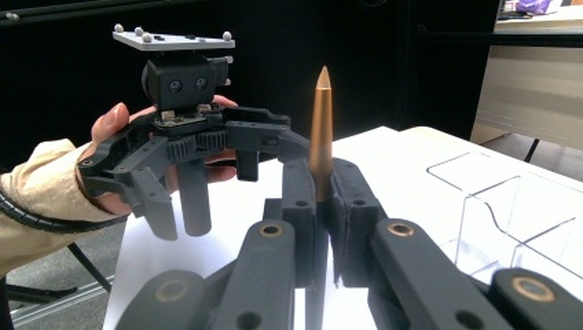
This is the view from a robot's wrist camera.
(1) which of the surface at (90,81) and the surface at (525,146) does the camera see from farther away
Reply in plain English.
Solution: The surface at (525,146) is more distant.
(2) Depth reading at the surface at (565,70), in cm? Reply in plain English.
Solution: The camera is 117.5 centimetres from the surface at (565,70).
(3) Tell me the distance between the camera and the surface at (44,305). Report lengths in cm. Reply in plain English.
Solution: Looks like 115.2 centimetres.
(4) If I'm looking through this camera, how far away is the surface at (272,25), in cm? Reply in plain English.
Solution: Estimated at 122.5 centimetres.
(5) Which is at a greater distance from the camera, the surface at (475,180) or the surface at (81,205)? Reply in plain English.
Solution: The surface at (475,180) is the farther one.
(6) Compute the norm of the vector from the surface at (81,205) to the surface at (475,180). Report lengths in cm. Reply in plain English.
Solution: Best guess: 46.8 centimetres.
